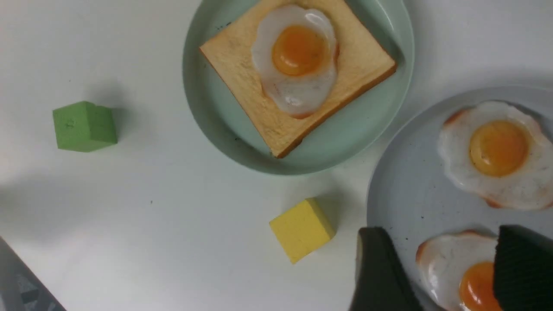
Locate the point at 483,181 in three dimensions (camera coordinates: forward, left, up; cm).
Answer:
(28.5, -14.4, -1.4)

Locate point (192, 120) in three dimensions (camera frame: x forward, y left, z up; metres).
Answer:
(0.351, 0.082, 0.038)

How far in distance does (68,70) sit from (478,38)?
0.37 m

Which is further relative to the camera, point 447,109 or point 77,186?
point 77,186

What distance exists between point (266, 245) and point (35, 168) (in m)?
0.24

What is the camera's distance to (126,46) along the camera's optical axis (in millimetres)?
372

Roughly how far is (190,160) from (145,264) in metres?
0.10

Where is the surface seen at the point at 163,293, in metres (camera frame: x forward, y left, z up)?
(0.346, 0.107, -0.115)

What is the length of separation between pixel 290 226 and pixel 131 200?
16.1cm

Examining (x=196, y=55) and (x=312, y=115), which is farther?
(x=196, y=55)

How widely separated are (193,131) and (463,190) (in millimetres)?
226

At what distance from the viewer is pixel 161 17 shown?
1.198 ft

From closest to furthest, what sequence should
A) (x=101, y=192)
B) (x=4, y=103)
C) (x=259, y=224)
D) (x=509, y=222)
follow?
(x=509, y=222) < (x=259, y=224) < (x=101, y=192) < (x=4, y=103)

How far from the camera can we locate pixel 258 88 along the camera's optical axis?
12.57 inches

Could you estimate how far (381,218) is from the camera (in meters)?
0.30

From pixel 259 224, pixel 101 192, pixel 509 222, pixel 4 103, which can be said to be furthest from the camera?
pixel 4 103

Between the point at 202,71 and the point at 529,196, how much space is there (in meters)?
0.27

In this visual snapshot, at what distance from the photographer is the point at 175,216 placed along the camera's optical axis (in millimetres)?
348

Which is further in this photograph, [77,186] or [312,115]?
[77,186]

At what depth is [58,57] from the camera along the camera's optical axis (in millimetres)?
388

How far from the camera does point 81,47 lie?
383 millimetres

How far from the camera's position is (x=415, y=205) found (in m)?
0.30

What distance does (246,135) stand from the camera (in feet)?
1.10
